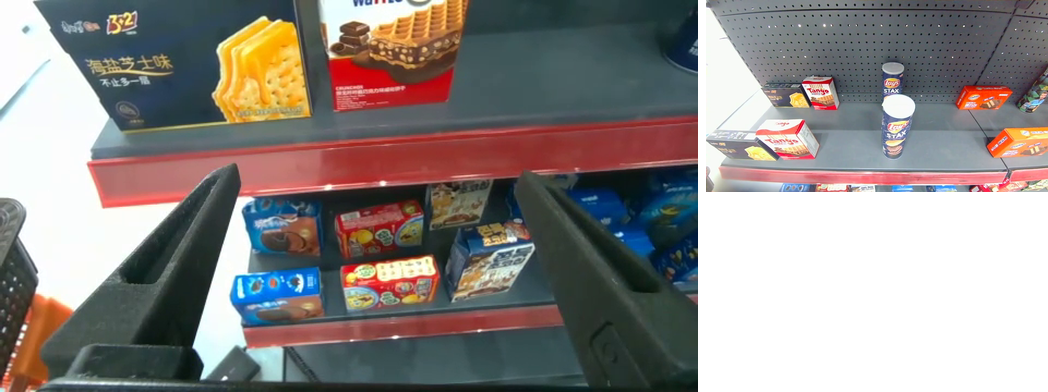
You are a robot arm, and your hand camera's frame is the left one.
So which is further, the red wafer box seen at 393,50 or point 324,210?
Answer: point 324,210
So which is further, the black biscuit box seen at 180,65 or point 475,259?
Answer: point 475,259
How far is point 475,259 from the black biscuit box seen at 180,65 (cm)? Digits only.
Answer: 43
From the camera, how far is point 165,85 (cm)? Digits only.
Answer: 26
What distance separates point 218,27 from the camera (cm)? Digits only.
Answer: 23
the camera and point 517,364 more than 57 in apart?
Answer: Nope
